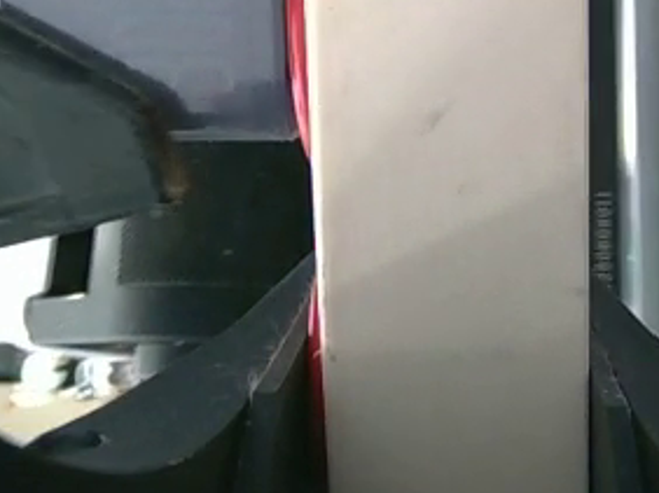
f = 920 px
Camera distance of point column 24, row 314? 27.2 cm
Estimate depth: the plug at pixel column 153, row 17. 11.8 cm
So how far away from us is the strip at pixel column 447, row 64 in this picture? 9.3 cm
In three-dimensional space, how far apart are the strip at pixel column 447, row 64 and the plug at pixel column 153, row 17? 4.3 cm
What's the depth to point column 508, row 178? 9.4 cm
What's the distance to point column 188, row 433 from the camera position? 8.1 cm
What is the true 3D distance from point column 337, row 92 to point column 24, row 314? 19.9 cm
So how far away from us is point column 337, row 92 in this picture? 9.5 cm
